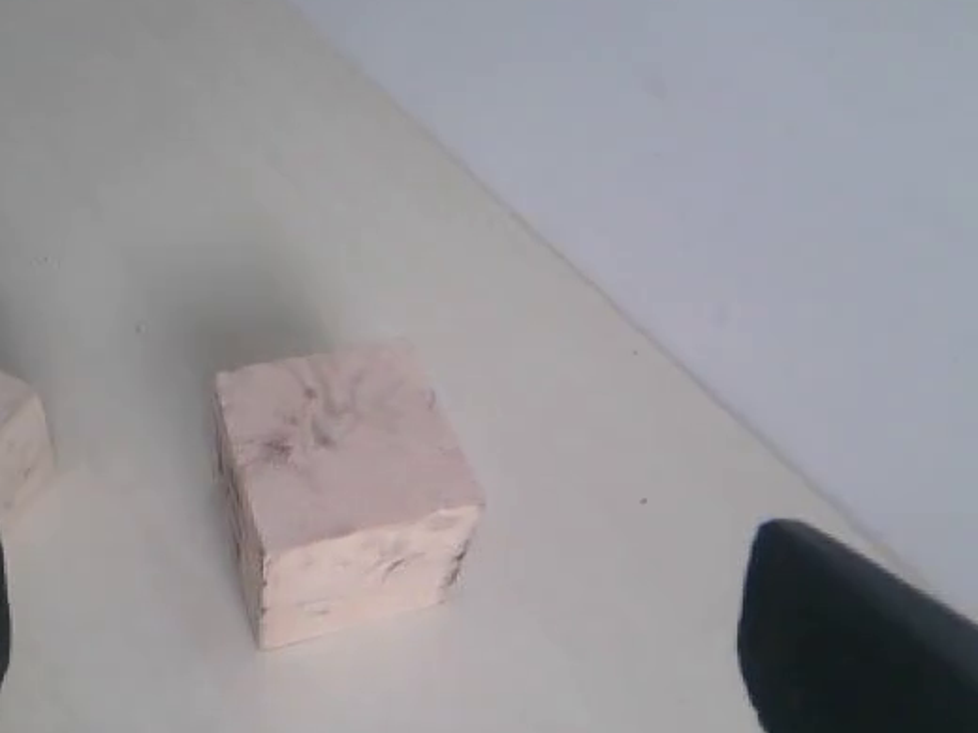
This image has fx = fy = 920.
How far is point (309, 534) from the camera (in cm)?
29.9
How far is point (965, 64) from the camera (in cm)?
31.5
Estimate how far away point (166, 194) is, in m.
0.52
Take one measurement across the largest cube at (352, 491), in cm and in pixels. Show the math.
Real size: about 10.5 cm
Edge pixels: (327, 352), (376, 616)
Apparent size = sqrt((376 - 327)^2 + (616 - 352)^2) = 269 px
